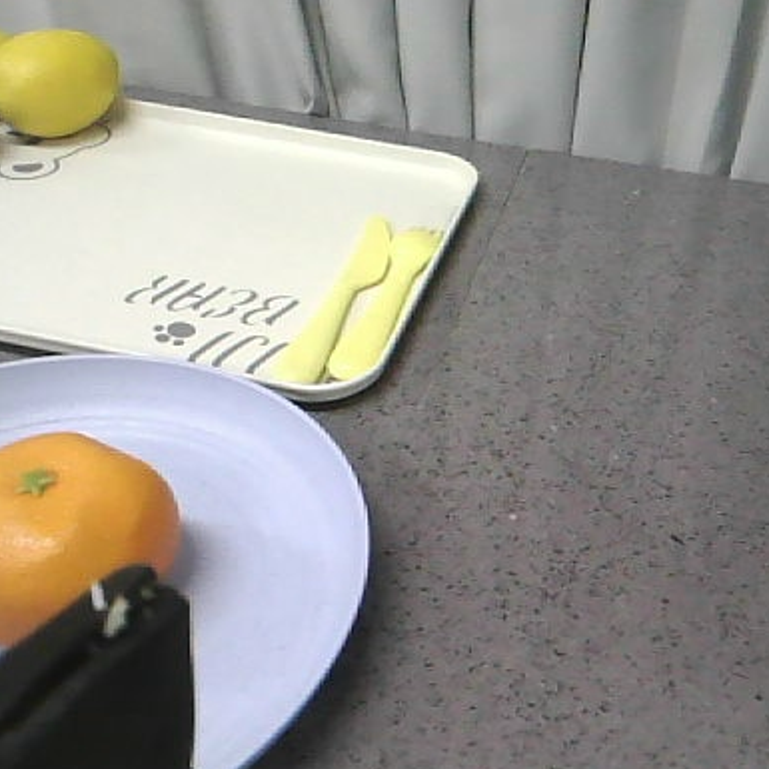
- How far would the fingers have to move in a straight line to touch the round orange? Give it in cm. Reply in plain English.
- About 23.7 cm.
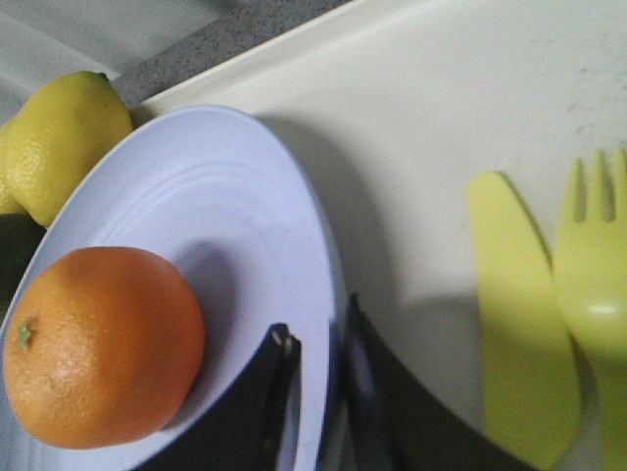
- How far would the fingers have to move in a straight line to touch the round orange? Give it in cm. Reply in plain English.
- About 7.4 cm.
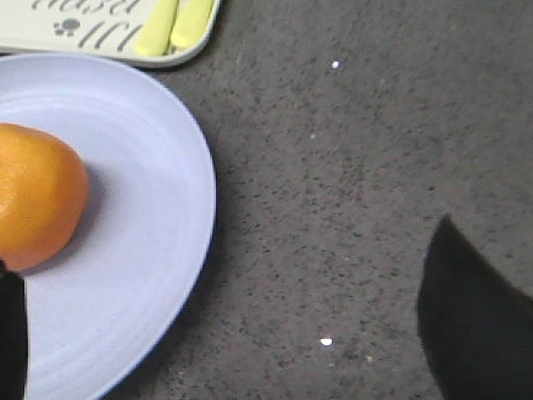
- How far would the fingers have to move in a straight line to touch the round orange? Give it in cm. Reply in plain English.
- About 18.4 cm.
